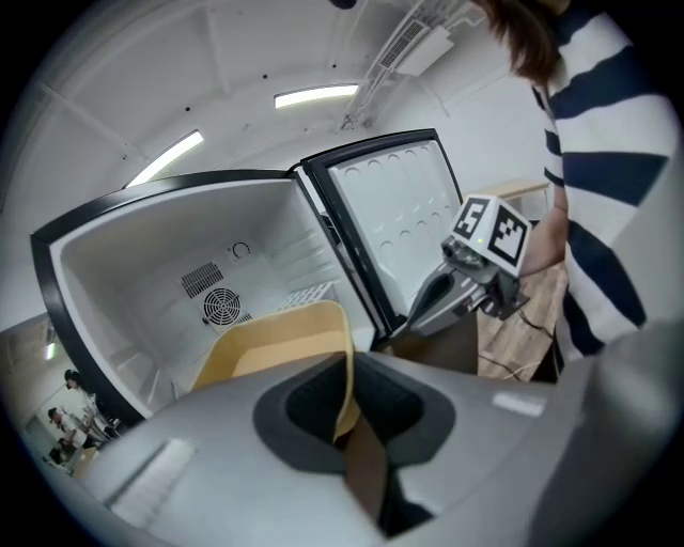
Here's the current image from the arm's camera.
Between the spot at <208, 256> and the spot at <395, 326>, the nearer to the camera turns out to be the spot at <208, 256>.
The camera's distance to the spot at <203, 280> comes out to 29.0cm.
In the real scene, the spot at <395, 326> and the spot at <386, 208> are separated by 30.4cm, point to point.
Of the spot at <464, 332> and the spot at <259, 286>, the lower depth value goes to the spot at <464, 332>.
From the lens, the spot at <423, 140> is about 35.2cm away.
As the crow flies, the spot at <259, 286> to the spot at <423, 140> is 61.5cm.
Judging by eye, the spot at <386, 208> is 35.6cm from the camera.
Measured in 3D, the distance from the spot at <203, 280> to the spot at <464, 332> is 61.7cm.
